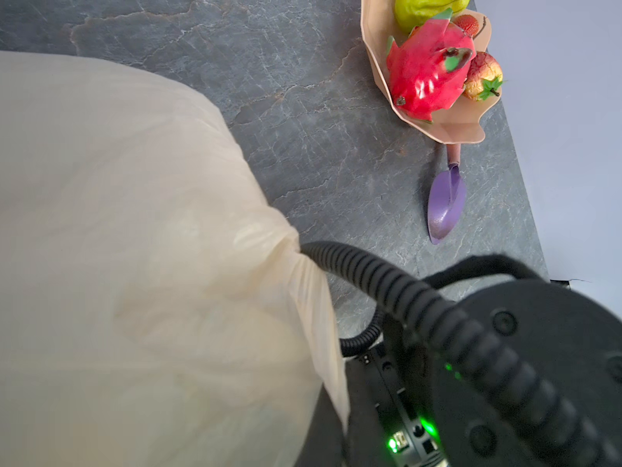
1. From this vantage point, how far off is the surface at column 537, row 67?
(A) 0.83 m (B) 0.43 m
B
2. From this vantage point, how far off is the surface at column 617, row 260?
(A) 0.46 m (B) 0.24 m (C) 0.12 m
A
3. From this vantage point, how far off is the surface at column 526, row 58?
(A) 0.44 m (B) 0.24 m
A
4. From this vantage point, how far off is the surface at column 368, row 161?
(A) 0.34 m (B) 0.68 m
A
5. From this vantage point, how far off is the surface at column 550, row 46?
(A) 0.14 m (B) 0.70 m (C) 0.24 m (D) 0.41 m
D
6. From this vantage point, how far off is the surface at column 447, row 158?
(A) 0.40 m (B) 0.09 m (C) 0.04 m (D) 0.19 m
A
